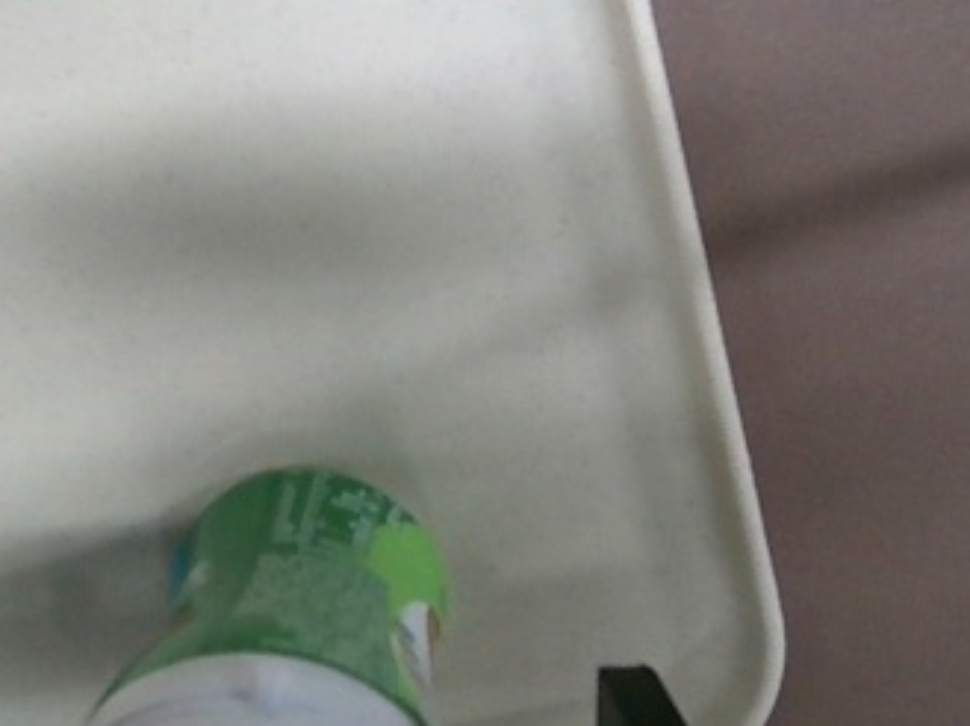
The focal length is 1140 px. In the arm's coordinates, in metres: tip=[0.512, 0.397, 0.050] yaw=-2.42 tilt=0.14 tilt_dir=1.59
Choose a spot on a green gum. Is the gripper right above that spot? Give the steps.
Green gum: at (284, 721)
Going straight down, the gripper lands at: (280, 681)
Gap right in the picture ≈ 0.004 m
Gap up in the picture ≈ 0.009 m (measured in the arm's xy plane; from this camera angle, the point appears below the landing spot)
Picture right, in the arm's axes = (cos(yaw), sin(yaw)) = (cos(-2.42), sin(-2.42)) = (-0.751, -0.661)
Picture up, in the arm's axes = (-sin(yaw), cos(yaw)) = (0.661, -0.751)
Move = gap right · picture right + gap up · picture up = 0.004 · (-0.751, -0.661) + 0.009 · (0.661, -0.751) = (0.003, -0.009) m
Goal = tip + move = (0.512, 0.397) + (0.003, -0.009) = (0.515, 0.388) m
Distance to move = √(0.003² + (-0.009)²) = 0.009 m
Lined up (within 0.02 m)? 0.009 < 0.02, so yes
